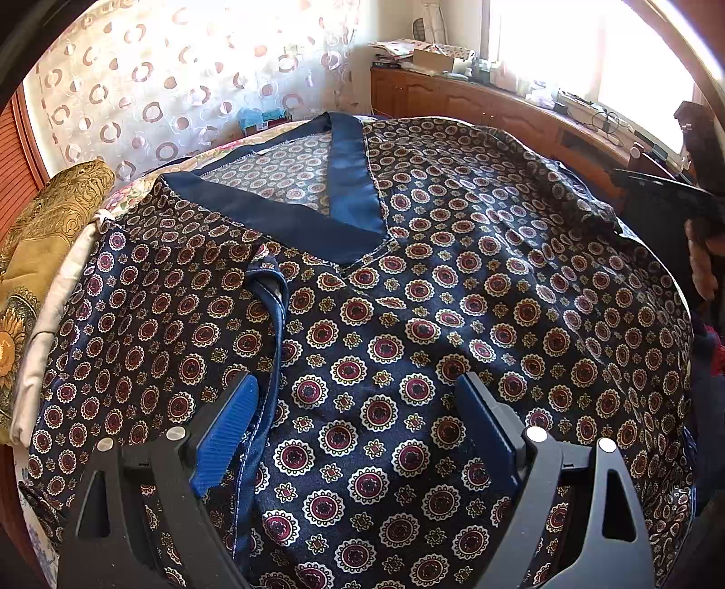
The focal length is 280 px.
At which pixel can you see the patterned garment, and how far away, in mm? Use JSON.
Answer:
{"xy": [408, 317], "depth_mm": 135}

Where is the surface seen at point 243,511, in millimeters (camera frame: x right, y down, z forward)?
(-44, 81, 81)

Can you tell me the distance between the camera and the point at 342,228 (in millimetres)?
178

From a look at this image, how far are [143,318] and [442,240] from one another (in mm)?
200

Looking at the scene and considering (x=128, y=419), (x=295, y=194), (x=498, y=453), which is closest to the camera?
(x=498, y=453)

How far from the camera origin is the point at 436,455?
99mm

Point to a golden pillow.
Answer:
(45, 236)

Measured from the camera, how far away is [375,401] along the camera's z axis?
114 millimetres

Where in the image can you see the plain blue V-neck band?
[349, 190]

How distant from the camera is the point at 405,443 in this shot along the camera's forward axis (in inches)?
4.04

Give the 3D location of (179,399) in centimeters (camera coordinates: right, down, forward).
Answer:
(-8.5, 4.6, 11.1)

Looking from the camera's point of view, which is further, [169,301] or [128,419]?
[169,301]

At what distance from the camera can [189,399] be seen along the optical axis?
0.365ft

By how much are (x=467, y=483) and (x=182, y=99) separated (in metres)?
2.129

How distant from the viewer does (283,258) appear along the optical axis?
6.42 inches

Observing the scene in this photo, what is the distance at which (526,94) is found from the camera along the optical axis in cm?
98.2

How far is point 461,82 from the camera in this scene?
111.2 cm

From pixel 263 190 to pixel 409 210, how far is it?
127 millimetres

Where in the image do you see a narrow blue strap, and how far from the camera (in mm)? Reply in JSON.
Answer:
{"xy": [278, 346], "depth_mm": 126}

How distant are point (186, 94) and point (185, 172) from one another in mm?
1773

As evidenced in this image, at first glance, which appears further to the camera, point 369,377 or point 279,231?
point 279,231
